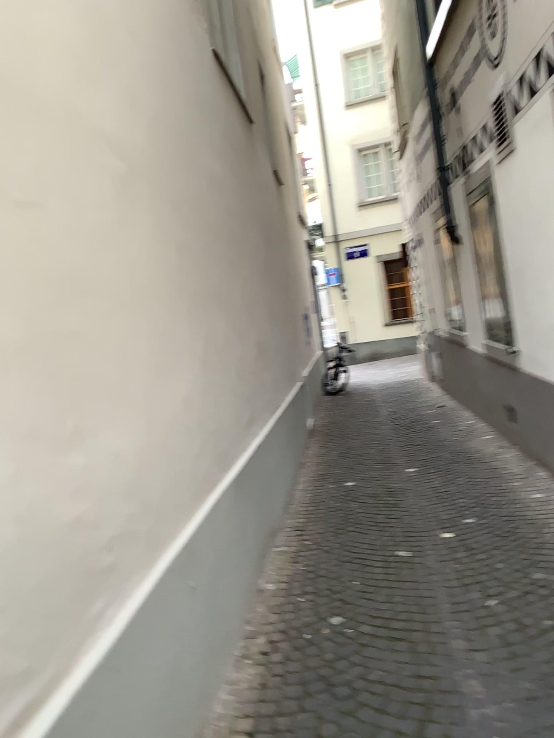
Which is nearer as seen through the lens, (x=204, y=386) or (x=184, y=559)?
(x=184, y=559)

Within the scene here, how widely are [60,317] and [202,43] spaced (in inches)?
130

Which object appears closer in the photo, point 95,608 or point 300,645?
point 95,608

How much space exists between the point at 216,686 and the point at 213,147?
3073 mm

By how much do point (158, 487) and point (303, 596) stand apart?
1.43m

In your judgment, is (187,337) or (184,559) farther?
(187,337)

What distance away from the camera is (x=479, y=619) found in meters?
2.87

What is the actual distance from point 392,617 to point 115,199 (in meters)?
2.29

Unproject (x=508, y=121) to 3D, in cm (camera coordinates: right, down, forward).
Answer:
(170, -182, 455)

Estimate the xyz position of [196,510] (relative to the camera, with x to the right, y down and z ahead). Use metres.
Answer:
(-0.35, 0.61, 2.63)

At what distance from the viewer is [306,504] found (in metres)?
4.88

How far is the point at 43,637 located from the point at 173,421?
1182 millimetres

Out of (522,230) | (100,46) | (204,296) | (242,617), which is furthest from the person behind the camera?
(522,230)

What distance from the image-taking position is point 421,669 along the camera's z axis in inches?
100

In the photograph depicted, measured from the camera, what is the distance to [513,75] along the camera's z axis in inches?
167

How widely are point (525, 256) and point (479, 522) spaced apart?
206 cm

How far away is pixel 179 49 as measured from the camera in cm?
338

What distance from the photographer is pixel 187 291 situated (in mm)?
2926

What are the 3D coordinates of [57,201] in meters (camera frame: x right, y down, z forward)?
(-0.62, -0.47, 1.74)

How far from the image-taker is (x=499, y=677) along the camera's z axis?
95.7 inches

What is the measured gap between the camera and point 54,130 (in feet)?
5.79

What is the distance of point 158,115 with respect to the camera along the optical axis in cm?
278

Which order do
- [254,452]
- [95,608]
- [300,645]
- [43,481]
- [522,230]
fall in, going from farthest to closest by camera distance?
[522,230] → [254,452] → [300,645] → [95,608] → [43,481]
